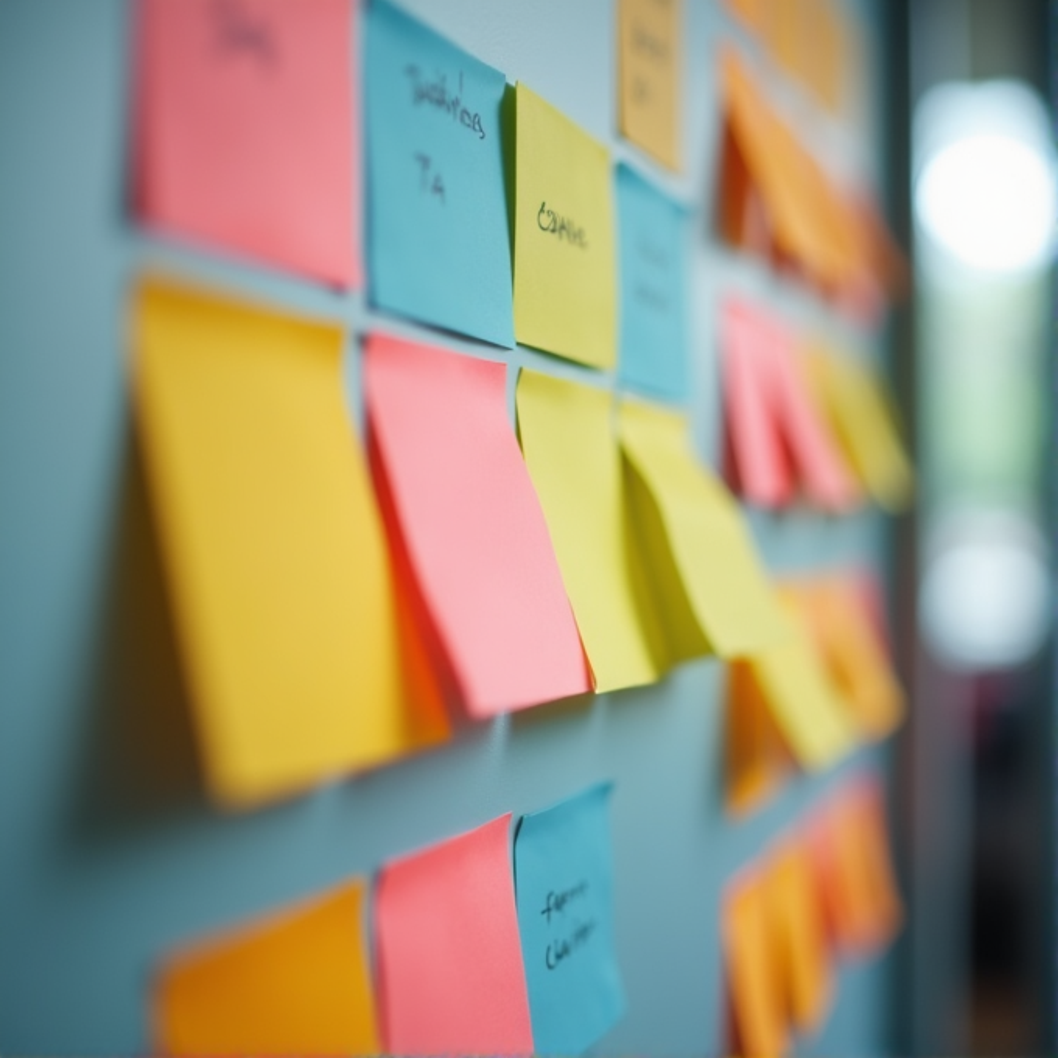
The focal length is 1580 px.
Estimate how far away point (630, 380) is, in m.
0.46
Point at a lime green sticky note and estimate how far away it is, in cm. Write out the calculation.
Position in the image: (562, 237)
Edges: (546, 103), (581, 361)
Span in pixels = √((581 − 546)² + (361 − 103)²) = 260 px
Physical span ≈ 6.8 cm
Distance from the camera = focal length × physical span / span in pixels = 1580 × 6.8 / 260 = 41.3 cm
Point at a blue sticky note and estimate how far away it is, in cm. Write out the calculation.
Position in the image: (568, 920)
Edges: (568, 802), (571, 1054)
Span in pixels = √((571 − 568)² + (1054 − 802)²) = 252 px
Physical span ≈ 6.7 cm
Distance from the camera = focal length × physical span / span in pixels = 1580 × 6.7 / 252 = 42.0 cm
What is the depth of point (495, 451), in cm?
38.6
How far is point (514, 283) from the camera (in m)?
0.39
